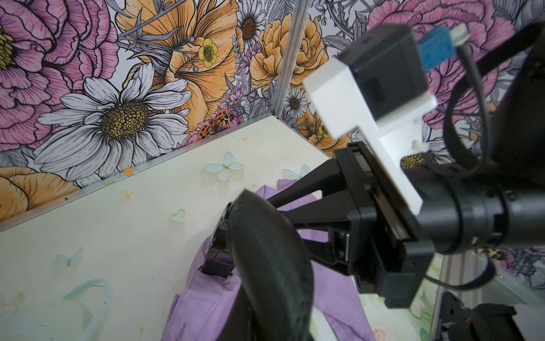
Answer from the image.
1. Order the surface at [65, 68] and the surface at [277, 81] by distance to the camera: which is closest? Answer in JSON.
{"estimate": "surface at [65, 68]"}
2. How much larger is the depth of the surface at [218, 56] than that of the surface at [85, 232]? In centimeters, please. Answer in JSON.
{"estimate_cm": 13.6}
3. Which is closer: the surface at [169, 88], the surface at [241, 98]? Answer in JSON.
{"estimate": "surface at [169, 88]"}
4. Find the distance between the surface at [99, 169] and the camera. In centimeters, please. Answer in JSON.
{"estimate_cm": 47.1}
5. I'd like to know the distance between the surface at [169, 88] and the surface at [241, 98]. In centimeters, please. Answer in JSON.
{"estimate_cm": 26.7}
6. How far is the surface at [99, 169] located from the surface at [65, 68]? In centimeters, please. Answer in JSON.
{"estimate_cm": 22.9}
